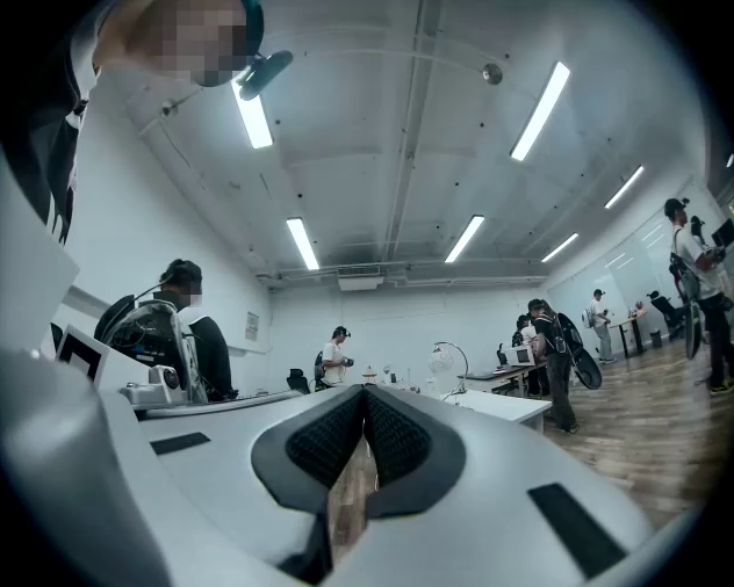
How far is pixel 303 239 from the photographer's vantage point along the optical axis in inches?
89.04

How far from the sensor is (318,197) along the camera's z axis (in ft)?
7.672

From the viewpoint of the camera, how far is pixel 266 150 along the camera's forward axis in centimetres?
149.8

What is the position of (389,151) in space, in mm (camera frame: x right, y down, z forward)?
(283, -1773, 1821)

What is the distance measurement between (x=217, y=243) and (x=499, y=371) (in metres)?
4.378

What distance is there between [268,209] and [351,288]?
2233mm

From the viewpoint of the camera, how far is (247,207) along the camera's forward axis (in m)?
2.122

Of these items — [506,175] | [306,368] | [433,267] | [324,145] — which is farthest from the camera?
[433,267]

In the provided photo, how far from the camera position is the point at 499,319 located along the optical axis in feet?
13.021

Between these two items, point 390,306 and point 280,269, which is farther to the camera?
point 390,306

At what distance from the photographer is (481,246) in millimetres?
4029

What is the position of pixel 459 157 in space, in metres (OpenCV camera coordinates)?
(1.310, -1.942, 1.946)

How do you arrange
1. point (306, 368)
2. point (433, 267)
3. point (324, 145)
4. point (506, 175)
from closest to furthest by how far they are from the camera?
point (324, 145)
point (506, 175)
point (306, 368)
point (433, 267)

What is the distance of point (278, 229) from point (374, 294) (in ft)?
8.058

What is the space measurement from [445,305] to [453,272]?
0.908m

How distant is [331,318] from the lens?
150.54 inches

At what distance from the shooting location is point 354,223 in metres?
2.896

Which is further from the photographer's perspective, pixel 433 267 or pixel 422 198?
pixel 433 267

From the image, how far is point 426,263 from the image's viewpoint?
151.61 inches

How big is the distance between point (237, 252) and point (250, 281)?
72.4 cm

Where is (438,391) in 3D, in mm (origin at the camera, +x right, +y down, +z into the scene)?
(480, 659, 1036)

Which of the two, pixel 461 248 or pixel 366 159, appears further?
pixel 461 248

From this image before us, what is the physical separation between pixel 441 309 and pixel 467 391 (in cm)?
301.3
